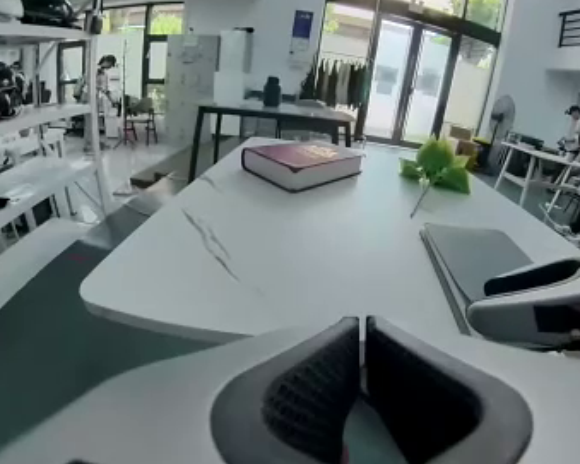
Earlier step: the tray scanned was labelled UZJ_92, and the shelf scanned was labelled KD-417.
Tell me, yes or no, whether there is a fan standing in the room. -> Yes, there is.
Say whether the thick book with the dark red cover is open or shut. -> The thick book is shut.
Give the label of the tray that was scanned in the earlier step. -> UZJ_92
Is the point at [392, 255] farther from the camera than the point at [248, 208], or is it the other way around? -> point at [248, 208]
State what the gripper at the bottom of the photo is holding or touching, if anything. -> The gripper isn't visibly holding anything; its jaws are together.
